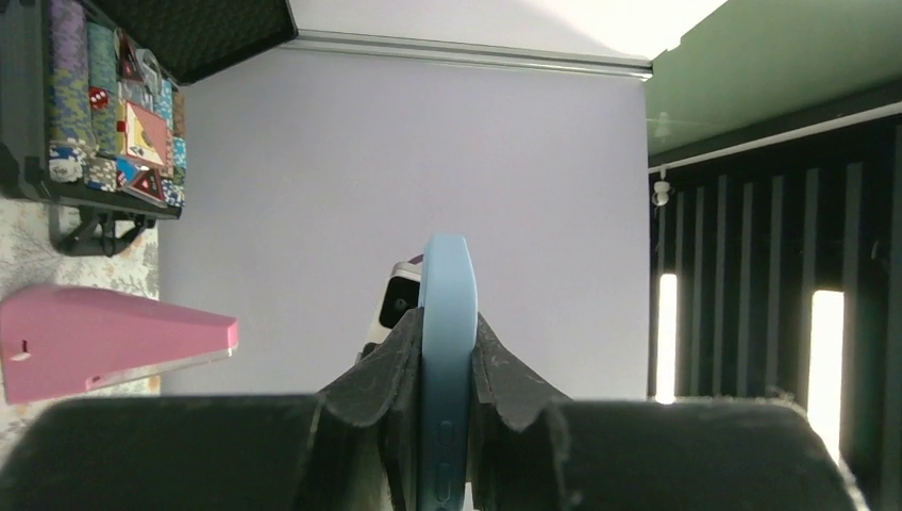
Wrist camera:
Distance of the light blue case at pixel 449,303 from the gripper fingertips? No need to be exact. 0.04 m
